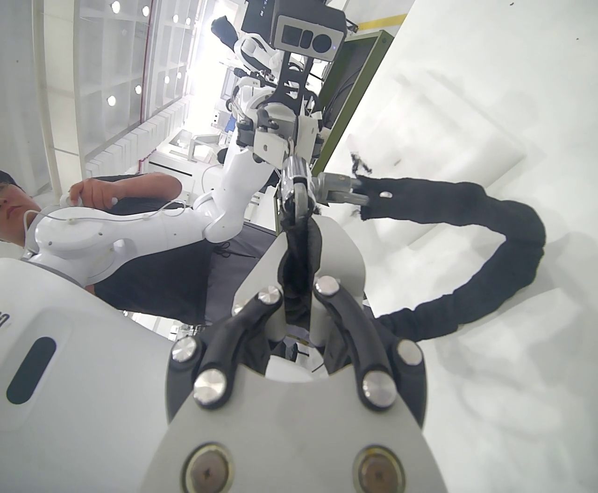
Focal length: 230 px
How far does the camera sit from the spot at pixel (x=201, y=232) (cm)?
I'd estimate 46.9 centimetres.

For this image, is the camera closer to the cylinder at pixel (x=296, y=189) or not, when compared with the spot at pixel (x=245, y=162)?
yep

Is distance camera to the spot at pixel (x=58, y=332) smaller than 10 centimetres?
nope

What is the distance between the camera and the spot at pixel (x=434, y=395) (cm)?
21.6 centimetres from the camera.

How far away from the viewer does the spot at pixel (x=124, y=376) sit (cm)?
It's 26.2 centimetres away.

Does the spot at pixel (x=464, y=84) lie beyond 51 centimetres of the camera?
nope

